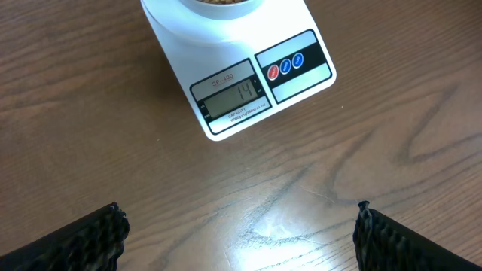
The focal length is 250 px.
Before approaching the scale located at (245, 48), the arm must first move 0.002 m to the right and 0.043 m up.
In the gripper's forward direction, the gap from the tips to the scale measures 0.188 m.
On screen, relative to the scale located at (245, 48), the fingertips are lower.
